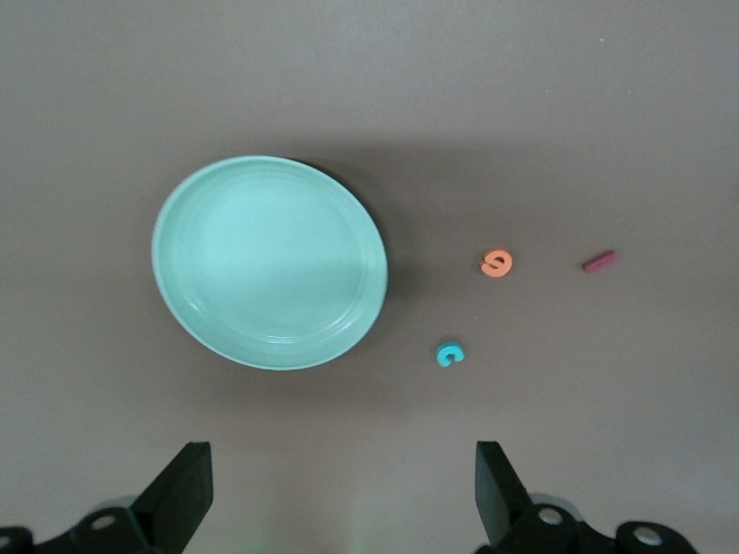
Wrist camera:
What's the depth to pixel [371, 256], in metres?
0.39 m.
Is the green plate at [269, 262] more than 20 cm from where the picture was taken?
Yes.
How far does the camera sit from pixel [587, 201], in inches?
15 in.
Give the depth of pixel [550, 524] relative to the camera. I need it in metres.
0.10 m.
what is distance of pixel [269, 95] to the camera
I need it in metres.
0.35 m.
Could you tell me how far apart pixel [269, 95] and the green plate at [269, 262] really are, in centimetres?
14 cm.
